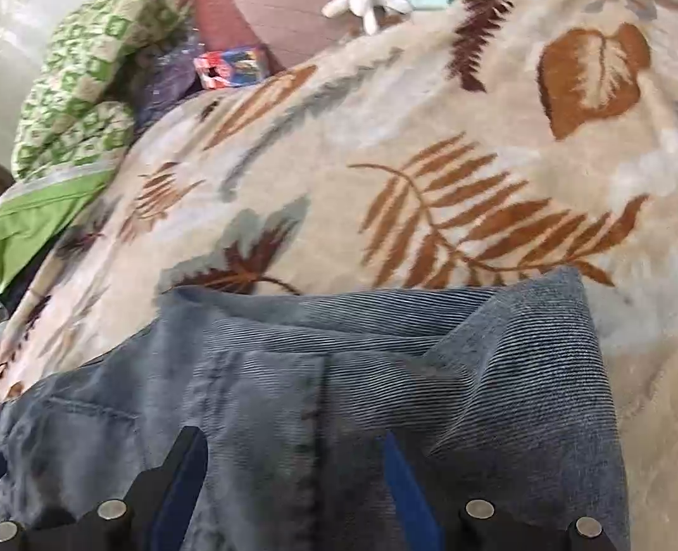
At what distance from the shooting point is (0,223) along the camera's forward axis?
46.5 cm

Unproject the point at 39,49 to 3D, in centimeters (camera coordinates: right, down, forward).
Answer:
(-72.6, -63.0, 65.2)

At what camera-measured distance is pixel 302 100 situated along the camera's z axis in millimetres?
377

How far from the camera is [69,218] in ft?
1.678

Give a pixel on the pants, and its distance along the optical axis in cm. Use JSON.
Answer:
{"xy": [506, 377], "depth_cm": 11.7}

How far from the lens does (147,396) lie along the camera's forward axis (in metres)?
0.212

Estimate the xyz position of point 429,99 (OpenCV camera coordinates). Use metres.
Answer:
(0.072, -0.136, 0.273)

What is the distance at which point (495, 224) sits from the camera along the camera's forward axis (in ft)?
0.623

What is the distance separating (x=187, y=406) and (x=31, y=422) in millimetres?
166

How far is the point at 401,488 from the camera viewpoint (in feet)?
0.295

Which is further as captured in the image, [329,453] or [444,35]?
[444,35]

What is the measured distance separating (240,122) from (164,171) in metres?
0.116

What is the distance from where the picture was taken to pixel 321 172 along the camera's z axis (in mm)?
285

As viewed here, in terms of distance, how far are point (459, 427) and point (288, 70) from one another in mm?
494

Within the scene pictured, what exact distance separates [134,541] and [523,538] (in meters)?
0.082

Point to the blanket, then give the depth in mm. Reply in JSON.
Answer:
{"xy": [475, 149], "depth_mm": 226}

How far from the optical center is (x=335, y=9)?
426 millimetres

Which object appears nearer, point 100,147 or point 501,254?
point 501,254

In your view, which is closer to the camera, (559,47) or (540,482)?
(540,482)
